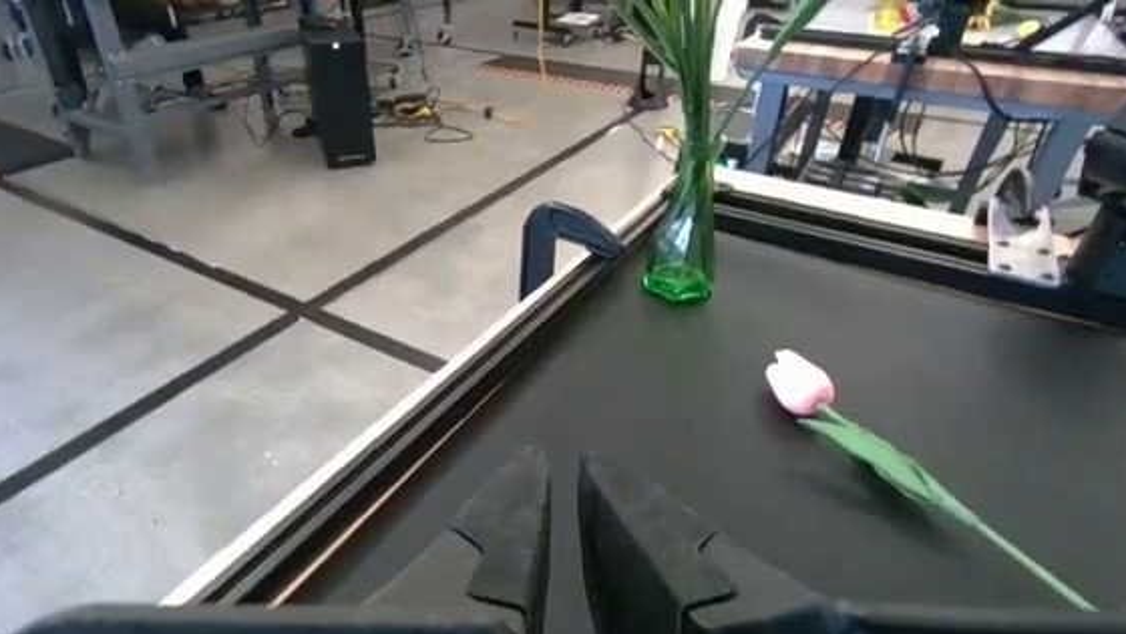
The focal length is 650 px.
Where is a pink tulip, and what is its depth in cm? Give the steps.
Location: (801, 385)
Opposite edges: (776, 362), (822, 407)
Span in the image = sqrt((822 - 776)^2 + (407 - 362)^2) = 64 px
Physical span ≈ 4.0 cm
Depth = focal length * physical span / span in the image = 650 * 4.0 / 64 = 40.6 cm
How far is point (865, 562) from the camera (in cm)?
33.2
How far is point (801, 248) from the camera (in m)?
0.61
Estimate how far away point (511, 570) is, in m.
0.07
